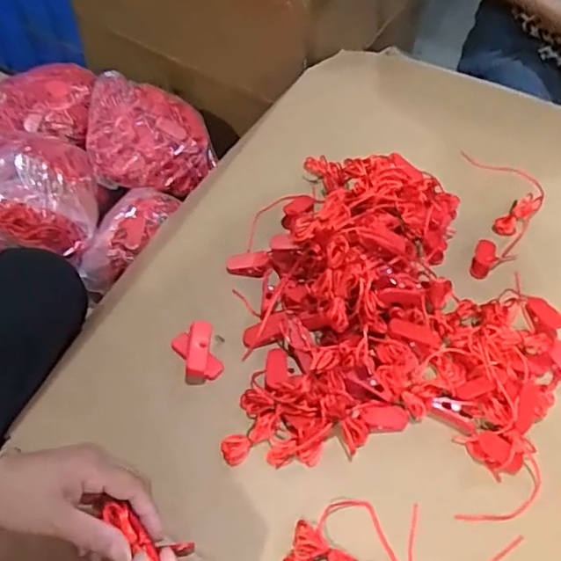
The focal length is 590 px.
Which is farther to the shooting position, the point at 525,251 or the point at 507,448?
the point at 525,251

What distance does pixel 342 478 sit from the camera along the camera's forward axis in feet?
1.749

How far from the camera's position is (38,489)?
39.7cm

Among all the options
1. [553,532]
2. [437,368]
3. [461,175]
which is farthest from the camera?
[461,175]

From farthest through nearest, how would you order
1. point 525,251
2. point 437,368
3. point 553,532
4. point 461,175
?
point 461,175, point 525,251, point 437,368, point 553,532

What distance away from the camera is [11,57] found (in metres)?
1.380

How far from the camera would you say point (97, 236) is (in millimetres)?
813

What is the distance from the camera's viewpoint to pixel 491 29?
3.256 ft

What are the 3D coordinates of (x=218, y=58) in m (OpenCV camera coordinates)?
(-0.114, -0.409, 1.083)

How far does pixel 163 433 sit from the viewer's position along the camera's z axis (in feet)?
1.869

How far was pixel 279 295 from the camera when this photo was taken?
61.6 cm

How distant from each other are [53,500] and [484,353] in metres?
0.397

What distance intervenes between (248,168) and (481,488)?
0.470 meters

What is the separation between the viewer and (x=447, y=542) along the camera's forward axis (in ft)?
1.661

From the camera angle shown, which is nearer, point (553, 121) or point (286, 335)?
point (286, 335)

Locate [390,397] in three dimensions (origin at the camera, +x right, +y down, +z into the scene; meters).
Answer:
(0.104, 0.111, 0.556)

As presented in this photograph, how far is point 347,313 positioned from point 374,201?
0.136 meters

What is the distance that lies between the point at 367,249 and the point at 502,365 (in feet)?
0.562

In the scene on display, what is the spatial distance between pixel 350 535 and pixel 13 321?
49.1cm

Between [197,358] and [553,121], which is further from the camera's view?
[553,121]

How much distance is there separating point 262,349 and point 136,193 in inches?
15.59

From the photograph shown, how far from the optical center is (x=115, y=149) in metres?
0.889

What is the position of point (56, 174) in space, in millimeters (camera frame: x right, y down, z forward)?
(-307, -145, 807)
